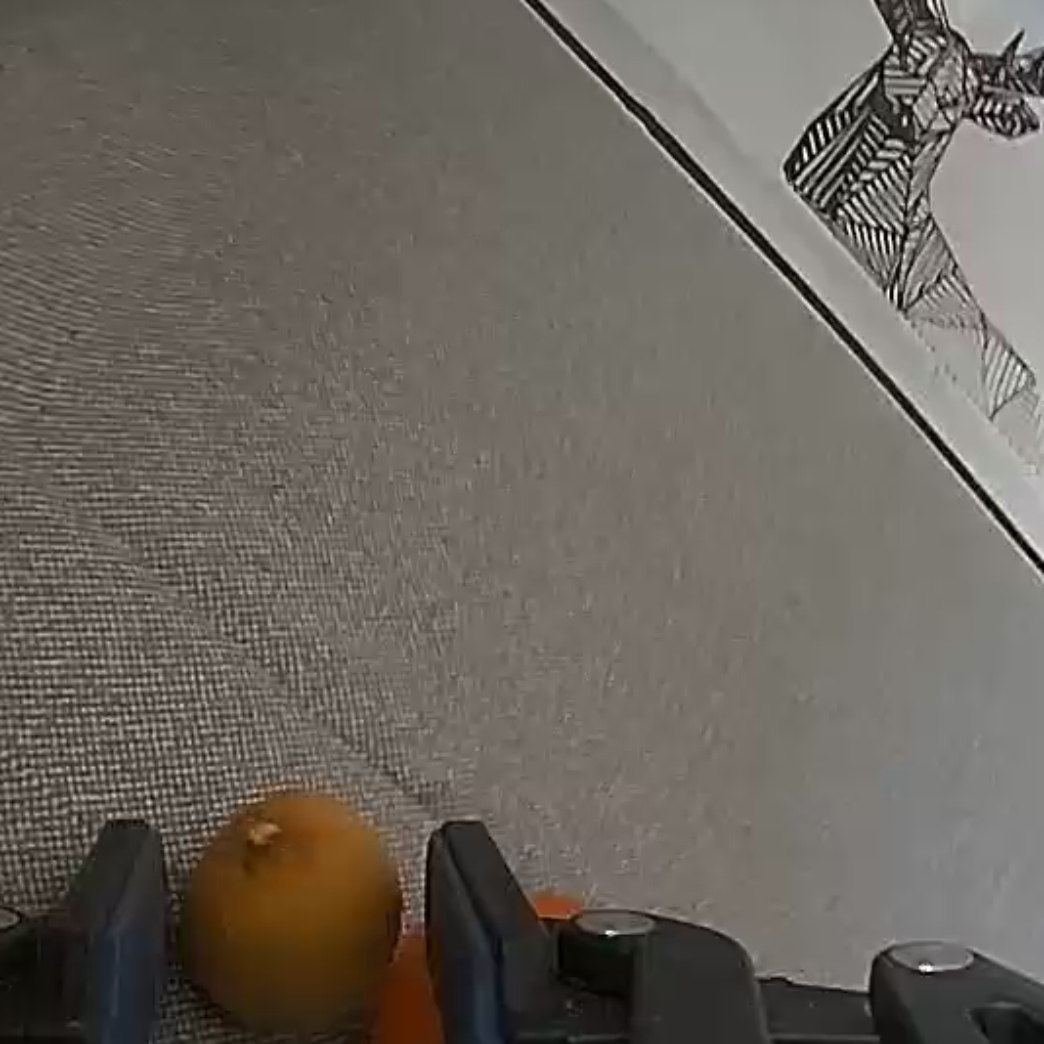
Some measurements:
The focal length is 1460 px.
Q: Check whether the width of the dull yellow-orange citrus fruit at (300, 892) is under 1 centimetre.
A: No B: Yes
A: A: No
